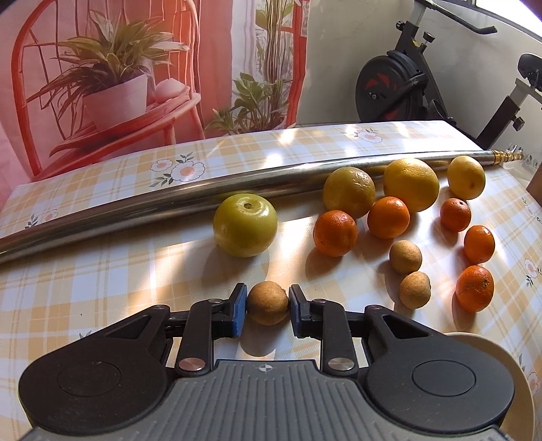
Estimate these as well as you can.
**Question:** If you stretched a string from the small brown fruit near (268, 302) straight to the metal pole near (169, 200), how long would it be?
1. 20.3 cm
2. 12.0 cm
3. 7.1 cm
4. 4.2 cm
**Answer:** 2

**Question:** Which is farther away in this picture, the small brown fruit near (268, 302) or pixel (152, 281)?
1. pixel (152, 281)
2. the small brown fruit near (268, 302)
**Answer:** 1

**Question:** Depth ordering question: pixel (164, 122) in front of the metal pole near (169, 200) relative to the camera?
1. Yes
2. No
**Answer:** 2

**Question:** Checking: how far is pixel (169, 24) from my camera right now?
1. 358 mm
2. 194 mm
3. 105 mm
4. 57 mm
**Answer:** 1

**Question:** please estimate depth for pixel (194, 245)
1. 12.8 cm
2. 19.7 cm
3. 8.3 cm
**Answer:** 2

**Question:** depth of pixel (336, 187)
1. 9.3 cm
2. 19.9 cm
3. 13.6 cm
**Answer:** 2

